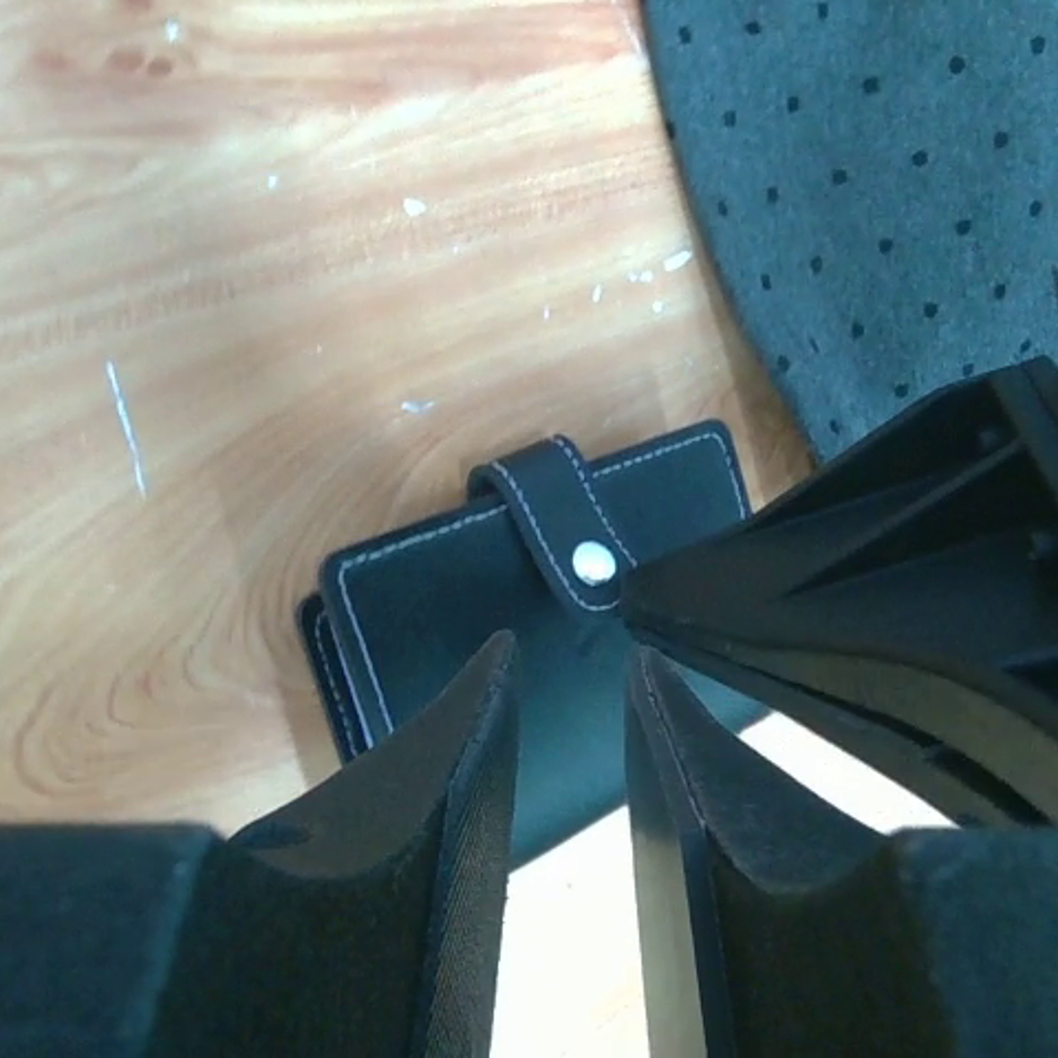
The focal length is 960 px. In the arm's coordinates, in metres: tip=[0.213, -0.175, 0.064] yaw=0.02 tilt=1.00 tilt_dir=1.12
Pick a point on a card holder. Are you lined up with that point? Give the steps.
Card holder: at (510, 563)
Spot straight below the gripper: (450, 627)
Offset right in the picture ≈ 0.013 m
Offset up in the picture ≈ 0.013 m
Picture right, in the arm's axes = (cos(yaw), sin(yaw)) = (cos(0.02), sin(0.02)) = (1.000, 0.020)
Picture up, in the arm's axes = (-sin(yaw), cos(yaw)) = (-0.020, 1.000)
Move = offset right × picture right + offset up × picture up = 0.013 × (1.000, 0.020) + 0.013 × (-0.020, 1.000) = (0.013, 0.013) m
Target = tip + move = (0.213, -0.175) + (0.013, 0.013) = (0.226, -0.162) m
Length of the move = √(0.013² + 0.013²) = 0.018 m
Lined up (within 0.02 m)? 0.018 < 0.02, so yes
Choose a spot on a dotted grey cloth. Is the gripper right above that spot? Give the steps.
Dotted grey cloth: at (926, 144)
Spot straight below the gripper: (450, 627)
Offset right in the picture ≈ 0.132 m
Offset up in the picture ≈ 0.120 m
Picture right, in the arm's axes = (cos(yaw), sin(yaw)) = (cos(0.02), sin(0.02)) = (1.000, 0.020)
Picture up, in the arm's axes = (-sin(yaw), cos(yaw)) = (-0.020, 1.000)
Move = offset right × picture right + offset up × picture up = 0.132 × (1.000, 0.020) + 0.120 × (-0.020, 1.000) = (0.130, 0.123) m
Target = tip + move = (0.213, -0.175) + (0.130, 0.123) = (0.343, -0.052) m
Length of the move = √(0.130² + 0.123²) = 0.179 m
Lined up (within 0.02 m)? 0.179 ≥ 0.02, so no
